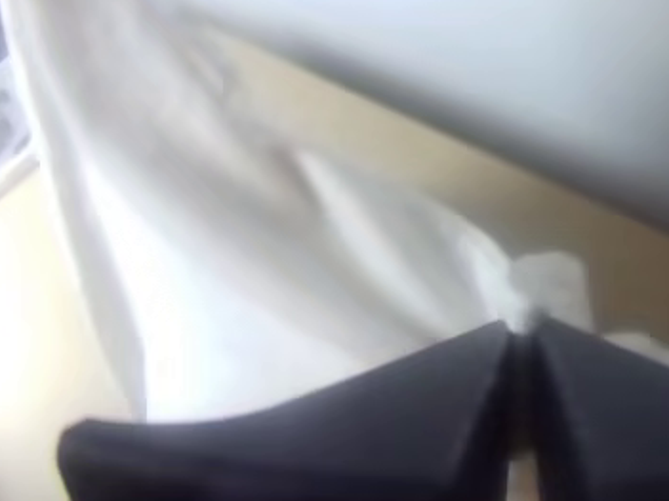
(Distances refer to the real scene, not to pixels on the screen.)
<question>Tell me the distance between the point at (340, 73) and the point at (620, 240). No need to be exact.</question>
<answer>about 55 cm</answer>
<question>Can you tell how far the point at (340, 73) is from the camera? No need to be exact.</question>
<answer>about 97 cm</answer>
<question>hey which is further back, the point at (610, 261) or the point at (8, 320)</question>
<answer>the point at (8, 320)</answer>
